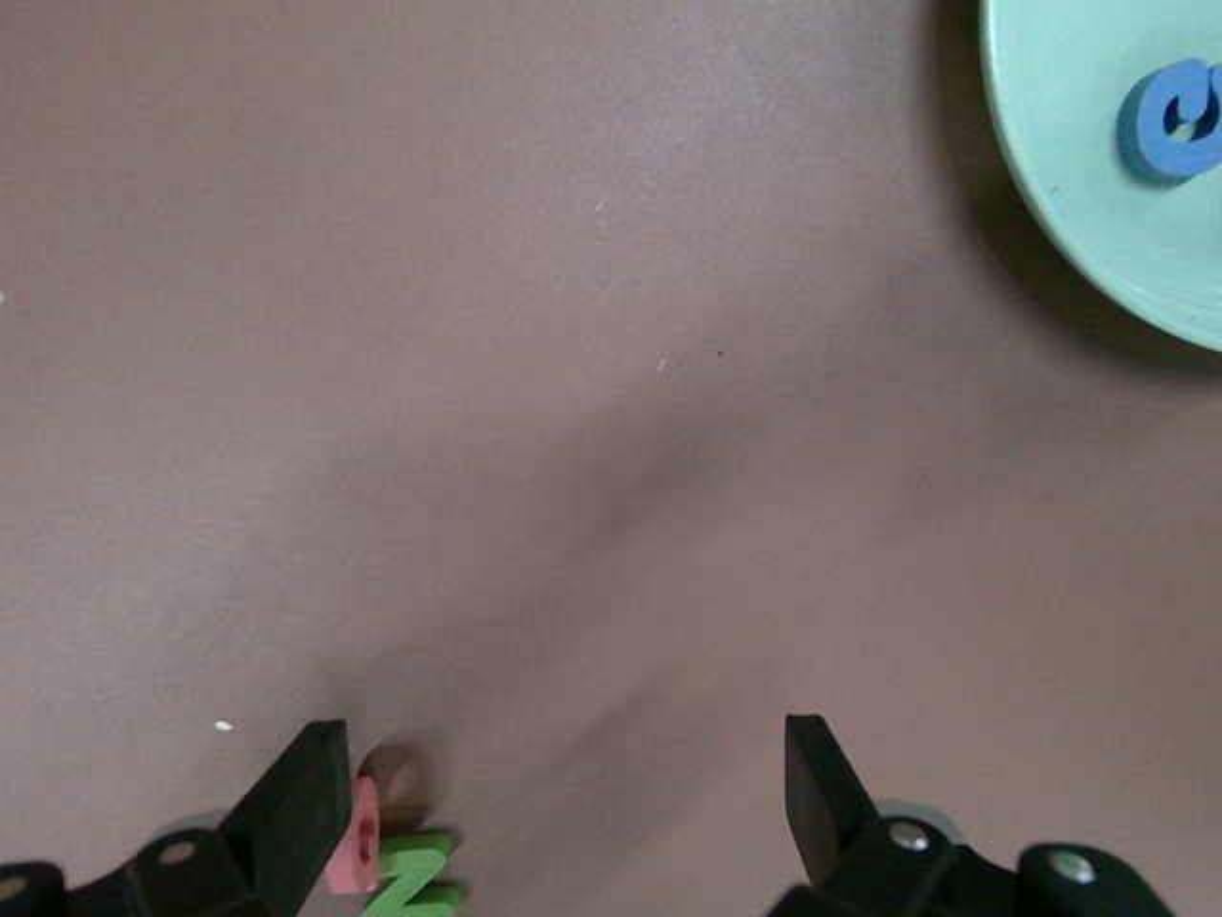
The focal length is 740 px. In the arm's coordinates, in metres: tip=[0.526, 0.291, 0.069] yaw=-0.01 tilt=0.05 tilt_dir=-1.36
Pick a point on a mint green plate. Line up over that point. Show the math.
Mint green plate: at (1062, 58)
Spot straight below the gripper: (576, 609)
Offset right in the image ≈ 0.143 m
Offset up in the image ≈ 0.163 m
Image right, in the arm's axes = (cos(yaw), sin(yaw)) = (cos(-0.01), sin(-0.01)) = (1.000, -0.010)
Image up, in the arm's axes = (-sin(yaw), cos(yaw)) = (0.010, 1.000)
Move = offset right × image right + offset up × image up = 0.143 × (1.000, -0.010) + 0.163 × (0.010, 1.000) = (0.145, 0.162) m
Goal = tip + move = (0.526, 0.291) + (0.145, 0.162) = (0.671, 0.453) m
Length of the move = √(0.145² + 0.162²) = 0.217 m
Lined up before moving (within 0.02 m)? 0.217 ≥ 0.02, so no
